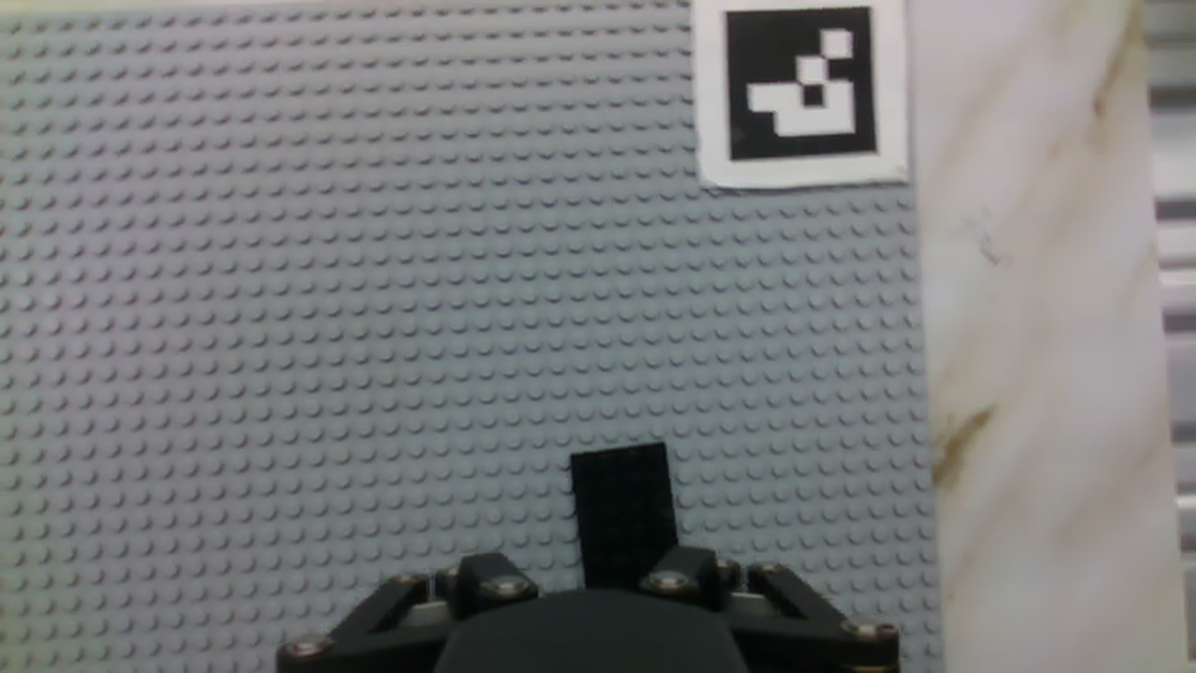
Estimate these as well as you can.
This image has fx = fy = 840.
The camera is 28.1 centimeters above the tabletop.
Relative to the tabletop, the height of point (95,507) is 0.0 centimeters.
